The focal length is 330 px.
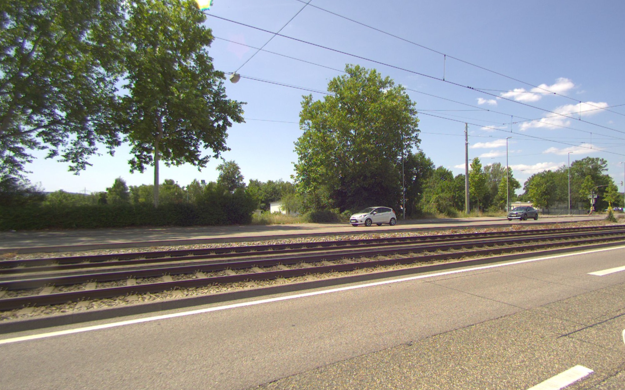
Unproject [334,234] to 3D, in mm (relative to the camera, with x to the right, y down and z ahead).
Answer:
(952, 1662, 14398)

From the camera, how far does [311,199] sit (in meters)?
38.1

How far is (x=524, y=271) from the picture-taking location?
7.05m

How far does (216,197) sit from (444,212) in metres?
28.2

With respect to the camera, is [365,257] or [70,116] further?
[70,116]

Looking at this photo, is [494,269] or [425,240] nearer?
[494,269]

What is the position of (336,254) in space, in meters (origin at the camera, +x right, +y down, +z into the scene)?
(0.70, 1.64, 9.56)

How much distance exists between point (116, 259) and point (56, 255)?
4.54 ft

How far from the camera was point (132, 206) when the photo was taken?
22.3 m

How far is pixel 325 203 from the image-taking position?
119 ft

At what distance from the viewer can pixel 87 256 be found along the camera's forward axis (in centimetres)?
913

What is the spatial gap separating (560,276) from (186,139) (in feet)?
81.2

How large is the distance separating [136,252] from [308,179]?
2189 cm

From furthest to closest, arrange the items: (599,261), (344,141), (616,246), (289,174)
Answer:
(344,141) > (289,174) > (616,246) > (599,261)

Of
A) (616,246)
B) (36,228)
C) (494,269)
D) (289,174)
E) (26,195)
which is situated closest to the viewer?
(494,269)

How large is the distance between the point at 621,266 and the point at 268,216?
74.6ft

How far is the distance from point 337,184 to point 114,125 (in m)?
18.6

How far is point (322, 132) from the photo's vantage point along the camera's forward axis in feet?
102

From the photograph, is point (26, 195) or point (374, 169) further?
point (374, 169)

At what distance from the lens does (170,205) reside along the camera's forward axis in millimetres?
23816

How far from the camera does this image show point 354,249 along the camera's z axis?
9.82m

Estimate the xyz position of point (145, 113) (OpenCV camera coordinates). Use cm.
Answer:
(-1025, -483, 2056)

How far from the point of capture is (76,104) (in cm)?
2056
